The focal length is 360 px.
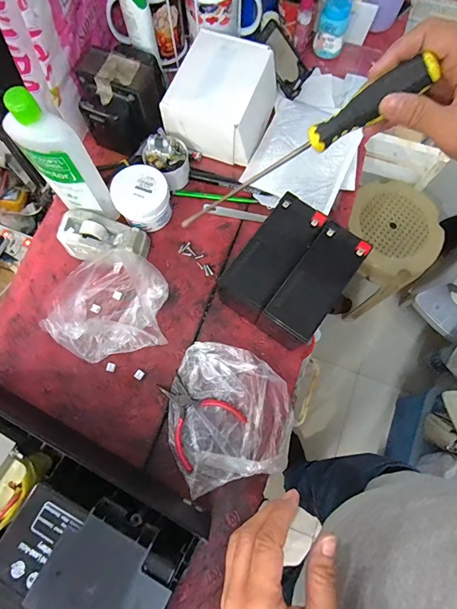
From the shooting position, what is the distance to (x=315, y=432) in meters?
1.292

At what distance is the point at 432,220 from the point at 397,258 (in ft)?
0.507

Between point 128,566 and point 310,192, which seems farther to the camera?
point 310,192

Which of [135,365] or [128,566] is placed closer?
[128,566]

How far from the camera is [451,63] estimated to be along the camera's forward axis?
25.8 centimetres

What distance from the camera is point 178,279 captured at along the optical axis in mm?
514

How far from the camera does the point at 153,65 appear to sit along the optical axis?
1.626 ft

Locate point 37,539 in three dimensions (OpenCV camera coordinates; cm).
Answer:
(-16.8, 20.6, 31.2)

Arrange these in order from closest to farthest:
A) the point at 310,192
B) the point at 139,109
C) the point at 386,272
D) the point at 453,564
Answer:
the point at 453,564
the point at 139,109
the point at 310,192
the point at 386,272

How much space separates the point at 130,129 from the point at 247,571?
52.2 cm

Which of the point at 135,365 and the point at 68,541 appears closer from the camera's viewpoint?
the point at 68,541

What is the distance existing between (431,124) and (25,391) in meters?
0.537

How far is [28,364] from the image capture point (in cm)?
48.7

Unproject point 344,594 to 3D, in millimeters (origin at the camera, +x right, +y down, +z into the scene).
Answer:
(105, 261, 320)

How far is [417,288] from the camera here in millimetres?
1262

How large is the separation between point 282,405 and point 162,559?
223mm

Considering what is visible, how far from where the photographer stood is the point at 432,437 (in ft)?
3.309

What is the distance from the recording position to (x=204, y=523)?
38.9cm

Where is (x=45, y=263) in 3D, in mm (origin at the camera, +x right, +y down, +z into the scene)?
(-270, -60, 524)

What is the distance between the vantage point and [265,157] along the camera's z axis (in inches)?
21.61

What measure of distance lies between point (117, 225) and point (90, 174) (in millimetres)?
80

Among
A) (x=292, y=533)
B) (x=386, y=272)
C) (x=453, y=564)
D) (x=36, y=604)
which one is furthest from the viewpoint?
(x=292, y=533)

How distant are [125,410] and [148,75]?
44.8 centimetres
